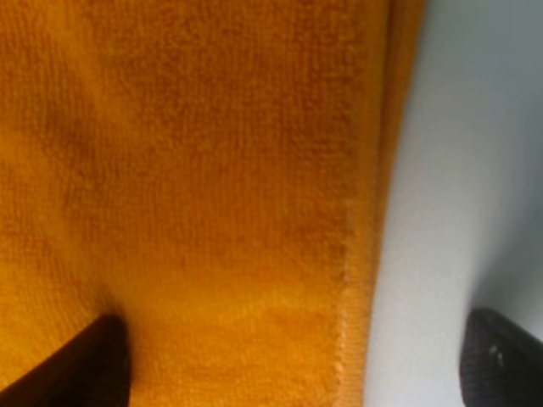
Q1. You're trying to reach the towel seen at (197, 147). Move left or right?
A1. Left

